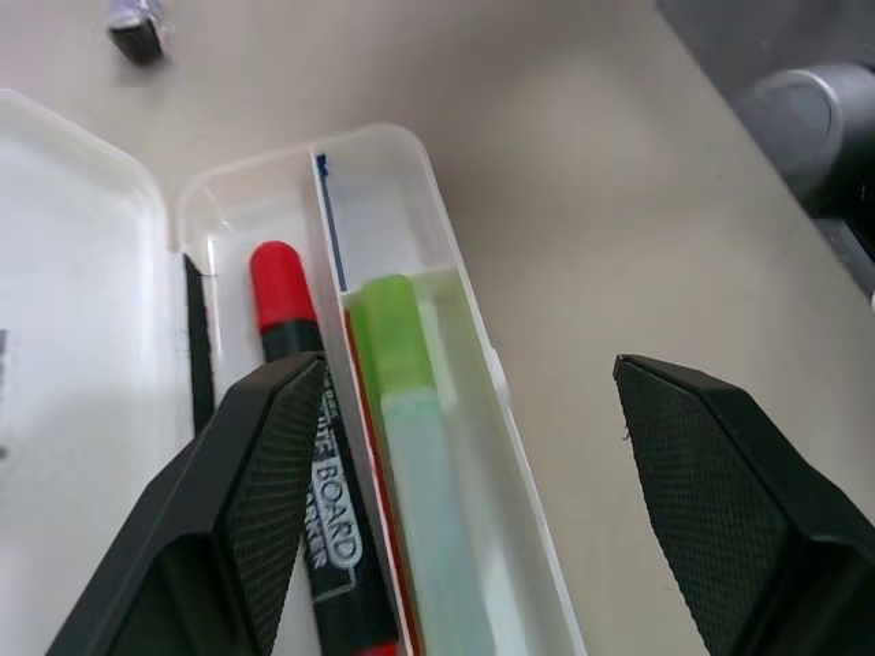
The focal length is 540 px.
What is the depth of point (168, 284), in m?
0.163
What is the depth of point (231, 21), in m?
0.239
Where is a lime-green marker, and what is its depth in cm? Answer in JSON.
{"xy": [454, 618], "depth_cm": 11.7}
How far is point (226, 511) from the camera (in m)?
0.060
